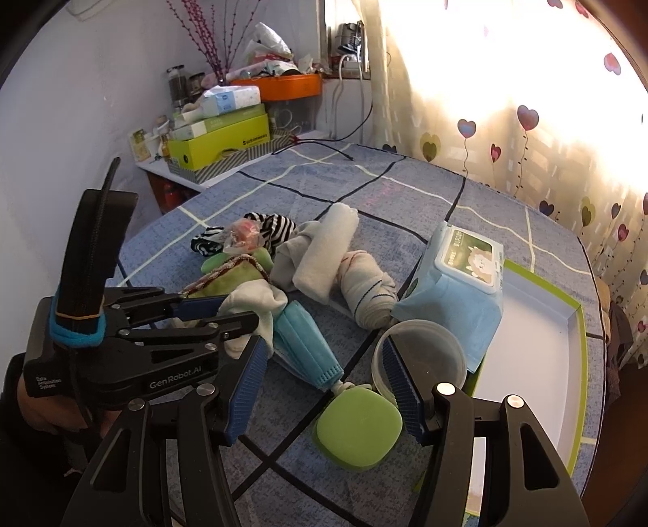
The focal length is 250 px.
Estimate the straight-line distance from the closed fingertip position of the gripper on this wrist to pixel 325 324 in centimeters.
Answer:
11.5

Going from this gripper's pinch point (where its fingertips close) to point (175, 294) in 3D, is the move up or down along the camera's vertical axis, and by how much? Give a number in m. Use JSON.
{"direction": "up", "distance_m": 0.021}

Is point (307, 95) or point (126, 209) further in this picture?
point (307, 95)

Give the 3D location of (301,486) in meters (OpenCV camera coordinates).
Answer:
(-0.017, 0.161, 0.139)

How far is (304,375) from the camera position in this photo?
18.8 cm

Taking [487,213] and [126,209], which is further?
[487,213]

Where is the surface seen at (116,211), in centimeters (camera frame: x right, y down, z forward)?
(-8.7, -2.7, 7.5)

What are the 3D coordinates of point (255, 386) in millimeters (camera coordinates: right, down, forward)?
(-28, 46, 94)

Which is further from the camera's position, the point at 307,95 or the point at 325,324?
the point at 307,95

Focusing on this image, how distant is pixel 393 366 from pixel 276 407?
0.131m

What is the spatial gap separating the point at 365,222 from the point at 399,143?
1.227 feet

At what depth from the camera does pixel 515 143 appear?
418 millimetres

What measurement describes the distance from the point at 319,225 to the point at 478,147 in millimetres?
482

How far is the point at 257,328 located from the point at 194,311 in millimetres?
56

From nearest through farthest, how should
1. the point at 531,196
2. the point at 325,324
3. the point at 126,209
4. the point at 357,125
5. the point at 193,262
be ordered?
1. the point at 126,209
2. the point at 325,324
3. the point at 193,262
4. the point at 531,196
5. the point at 357,125

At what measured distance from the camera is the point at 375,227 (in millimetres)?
346

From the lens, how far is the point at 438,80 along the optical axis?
41.1 cm

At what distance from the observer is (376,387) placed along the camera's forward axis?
0.160 m

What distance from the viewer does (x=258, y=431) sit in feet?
0.560

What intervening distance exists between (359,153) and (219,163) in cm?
34.2

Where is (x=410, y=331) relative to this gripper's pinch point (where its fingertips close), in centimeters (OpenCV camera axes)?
(6.3, 0.5, 4.4)

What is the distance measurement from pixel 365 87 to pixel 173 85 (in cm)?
83.7

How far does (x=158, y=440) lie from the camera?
57 mm

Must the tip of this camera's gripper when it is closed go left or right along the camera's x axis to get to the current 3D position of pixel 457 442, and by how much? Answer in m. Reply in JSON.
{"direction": "right", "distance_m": 0.036}

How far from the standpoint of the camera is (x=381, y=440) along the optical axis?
12.0cm

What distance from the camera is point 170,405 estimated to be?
0.068 meters

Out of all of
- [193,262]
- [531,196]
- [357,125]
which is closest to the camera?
[193,262]
